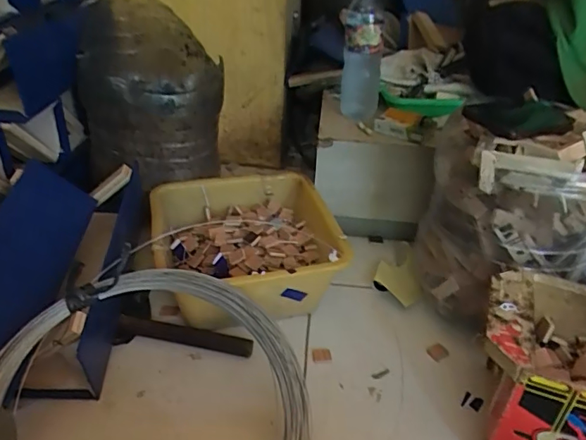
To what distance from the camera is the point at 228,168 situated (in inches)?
43.09

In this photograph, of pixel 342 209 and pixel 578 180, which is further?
pixel 342 209

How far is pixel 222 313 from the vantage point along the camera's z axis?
69.5 cm

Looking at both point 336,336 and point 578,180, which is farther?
point 336,336

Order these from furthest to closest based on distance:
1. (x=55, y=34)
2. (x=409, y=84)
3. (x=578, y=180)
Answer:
(x=409, y=84) > (x=55, y=34) > (x=578, y=180)

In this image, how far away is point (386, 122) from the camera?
2.708ft

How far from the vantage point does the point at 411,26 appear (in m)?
1.119

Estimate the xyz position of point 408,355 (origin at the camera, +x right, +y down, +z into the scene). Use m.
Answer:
(0.163, 0.191, 0.687)

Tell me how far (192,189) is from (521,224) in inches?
19.87

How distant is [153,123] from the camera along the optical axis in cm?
76.2

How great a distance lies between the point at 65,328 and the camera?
0.545m

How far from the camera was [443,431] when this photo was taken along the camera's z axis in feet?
1.951

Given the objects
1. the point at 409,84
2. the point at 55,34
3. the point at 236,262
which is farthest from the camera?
the point at 409,84

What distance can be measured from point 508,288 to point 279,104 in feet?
1.930

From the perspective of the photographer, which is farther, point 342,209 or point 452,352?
point 342,209

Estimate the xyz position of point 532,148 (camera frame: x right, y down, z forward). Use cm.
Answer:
(29.0, -8.7, 59.3)

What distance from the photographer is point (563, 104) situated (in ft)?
2.915

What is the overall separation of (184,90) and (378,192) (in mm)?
368

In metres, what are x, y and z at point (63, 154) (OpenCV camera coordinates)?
(-0.405, -0.116, 0.843)

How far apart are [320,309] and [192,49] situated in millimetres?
525

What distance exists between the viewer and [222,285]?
600 millimetres

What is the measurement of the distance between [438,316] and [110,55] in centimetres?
73.3

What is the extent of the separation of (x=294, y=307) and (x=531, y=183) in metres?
0.355
